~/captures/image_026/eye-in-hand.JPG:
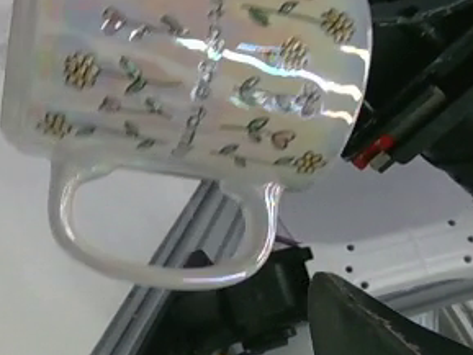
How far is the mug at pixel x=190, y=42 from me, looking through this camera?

8.1 in from the camera.

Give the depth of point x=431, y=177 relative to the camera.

34.0 in or so.

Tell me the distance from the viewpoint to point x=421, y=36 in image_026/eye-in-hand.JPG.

It's 11.3 in away.

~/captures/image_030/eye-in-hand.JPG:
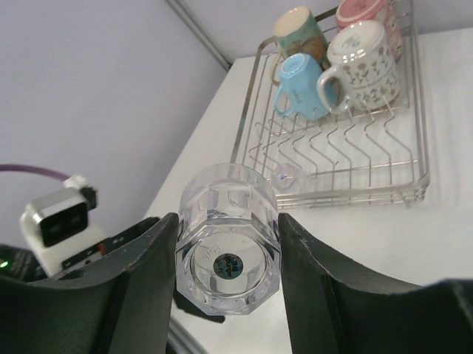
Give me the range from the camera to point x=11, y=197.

Looks like 25.9 in.

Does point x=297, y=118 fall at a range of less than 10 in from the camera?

No.

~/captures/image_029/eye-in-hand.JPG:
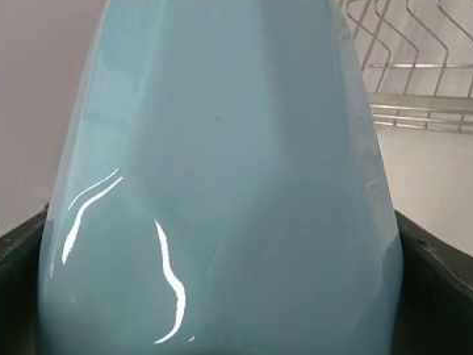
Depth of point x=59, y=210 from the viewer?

3.7 in.

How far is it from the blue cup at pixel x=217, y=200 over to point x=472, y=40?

Roughly 17.9 in in a straight line.

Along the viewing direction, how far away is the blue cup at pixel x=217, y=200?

Roughly 3.4 in from the viewpoint.

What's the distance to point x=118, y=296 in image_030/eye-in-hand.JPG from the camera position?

Roughly 2.7 in.

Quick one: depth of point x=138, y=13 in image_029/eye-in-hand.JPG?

Point x=138, y=13 in image_029/eye-in-hand.JPG sits about 4.6 in away.

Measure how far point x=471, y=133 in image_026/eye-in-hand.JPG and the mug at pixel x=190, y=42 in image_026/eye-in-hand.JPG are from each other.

Roughly 6.6 in in a straight line.

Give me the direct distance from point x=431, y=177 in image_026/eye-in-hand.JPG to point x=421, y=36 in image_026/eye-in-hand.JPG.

Straight line: 23.7 in.

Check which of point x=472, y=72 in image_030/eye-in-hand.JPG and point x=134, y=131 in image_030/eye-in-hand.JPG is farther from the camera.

Point x=134, y=131 in image_030/eye-in-hand.JPG is the more distant one.

